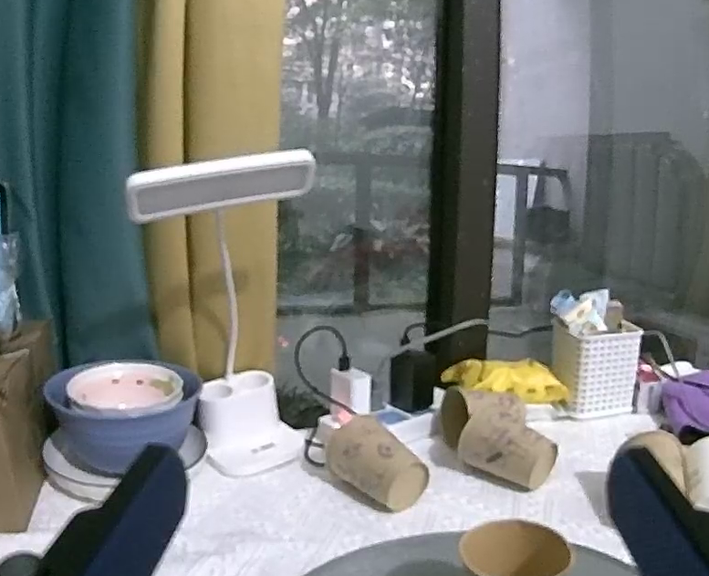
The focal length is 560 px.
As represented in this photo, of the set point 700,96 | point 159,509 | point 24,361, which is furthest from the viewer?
point 700,96

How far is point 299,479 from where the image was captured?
55.2 cm

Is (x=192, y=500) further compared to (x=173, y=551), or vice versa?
(x=192, y=500)

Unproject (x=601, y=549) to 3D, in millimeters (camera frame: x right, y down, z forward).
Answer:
(210, 225, 410)

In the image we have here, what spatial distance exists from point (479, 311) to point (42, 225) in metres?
0.589

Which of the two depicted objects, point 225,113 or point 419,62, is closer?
point 225,113

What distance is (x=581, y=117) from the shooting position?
86.1cm

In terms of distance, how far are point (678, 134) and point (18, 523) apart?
1.222 meters

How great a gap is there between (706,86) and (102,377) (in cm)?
124.1

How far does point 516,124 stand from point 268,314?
482mm

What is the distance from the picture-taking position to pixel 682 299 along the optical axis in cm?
106.7

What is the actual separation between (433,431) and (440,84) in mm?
481

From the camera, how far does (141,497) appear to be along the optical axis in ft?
0.293

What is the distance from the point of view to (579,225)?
0.903 meters

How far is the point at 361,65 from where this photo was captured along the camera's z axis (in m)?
0.739

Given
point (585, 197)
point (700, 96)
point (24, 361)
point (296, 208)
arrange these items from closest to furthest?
point (24, 361) < point (296, 208) < point (585, 197) < point (700, 96)

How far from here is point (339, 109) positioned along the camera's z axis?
0.743 m

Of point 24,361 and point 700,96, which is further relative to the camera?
point 700,96

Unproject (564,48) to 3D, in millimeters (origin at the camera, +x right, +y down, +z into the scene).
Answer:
(340, -399, 820)

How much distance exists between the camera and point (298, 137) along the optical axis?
0.731 metres

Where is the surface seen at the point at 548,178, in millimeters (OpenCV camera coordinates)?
(312, -179, 856)

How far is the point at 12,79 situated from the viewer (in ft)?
1.649

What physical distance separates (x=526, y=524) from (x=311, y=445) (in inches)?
13.02
